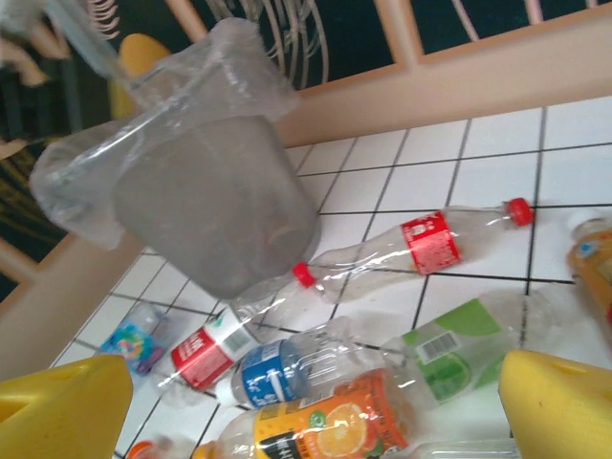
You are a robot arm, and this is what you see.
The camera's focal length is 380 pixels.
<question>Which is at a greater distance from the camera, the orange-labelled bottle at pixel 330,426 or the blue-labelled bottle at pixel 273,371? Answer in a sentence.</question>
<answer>In this photo, of the orange-labelled bottle at pixel 330,426 and the blue-labelled bottle at pixel 273,371, the more distant one is the blue-labelled bottle.</answer>
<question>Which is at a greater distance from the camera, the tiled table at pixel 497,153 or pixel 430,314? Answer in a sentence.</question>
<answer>In this photo, of the tiled table at pixel 497,153 and pixel 430,314, the more distant one is the tiled table at pixel 497,153.</answer>
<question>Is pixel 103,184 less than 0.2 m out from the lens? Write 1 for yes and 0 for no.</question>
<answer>0</answer>
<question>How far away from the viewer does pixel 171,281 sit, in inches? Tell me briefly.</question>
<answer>In camera coordinates, pixel 171,281 has a depth of 26.0 in.</answer>
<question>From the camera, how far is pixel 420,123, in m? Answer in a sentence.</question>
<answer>Relative to the camera, pixel 420,123 sits at a depth of 0.639 m.</answer>
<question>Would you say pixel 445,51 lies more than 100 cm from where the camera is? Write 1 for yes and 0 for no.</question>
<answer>0</answer>
